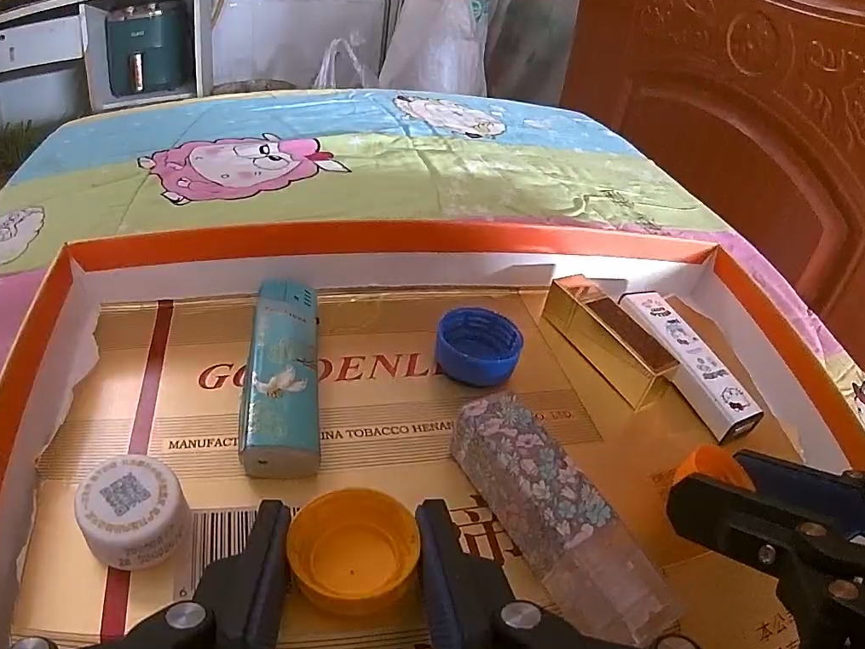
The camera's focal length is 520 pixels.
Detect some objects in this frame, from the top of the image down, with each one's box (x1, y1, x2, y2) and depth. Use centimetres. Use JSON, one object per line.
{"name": "white plastic bag", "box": [313, 38, 378, 89], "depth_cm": 101.8}
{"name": "gold cardboard box", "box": [542, 275, 678, 410], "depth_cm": 16.9}
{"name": "teal lighter", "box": [238, 279, 320, 478], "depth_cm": 14.1}
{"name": "blue bottle cap", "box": [435, 308, 523, 387], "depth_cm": 18.0}
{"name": "white bottle cap", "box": [74, 455, 191, 570], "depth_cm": 11.6}

